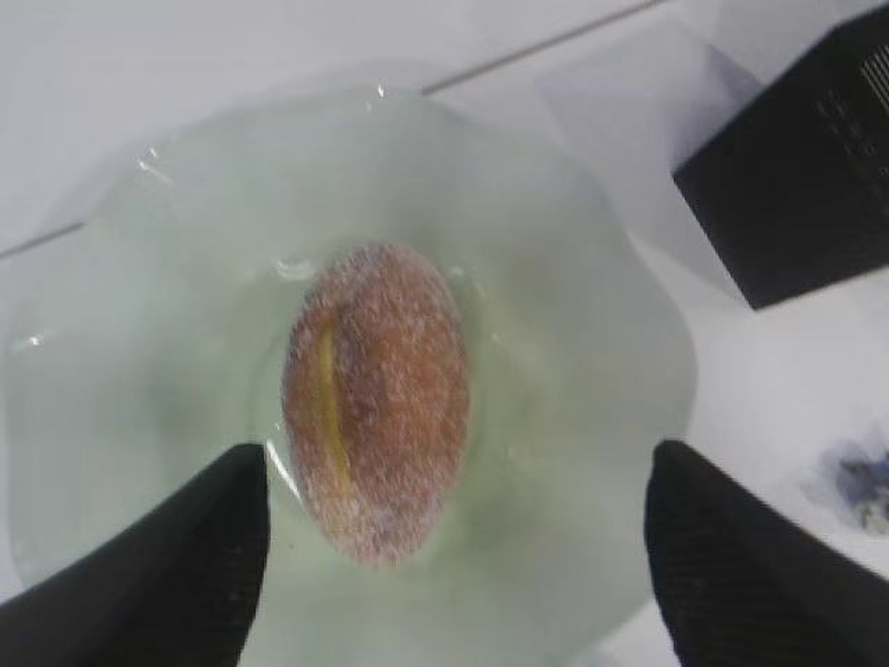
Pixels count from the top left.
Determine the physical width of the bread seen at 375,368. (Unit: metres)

approx. 0.057 m

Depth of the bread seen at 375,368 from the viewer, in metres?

approx. 0.208 m

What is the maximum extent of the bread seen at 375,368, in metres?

approx. 0.107 m

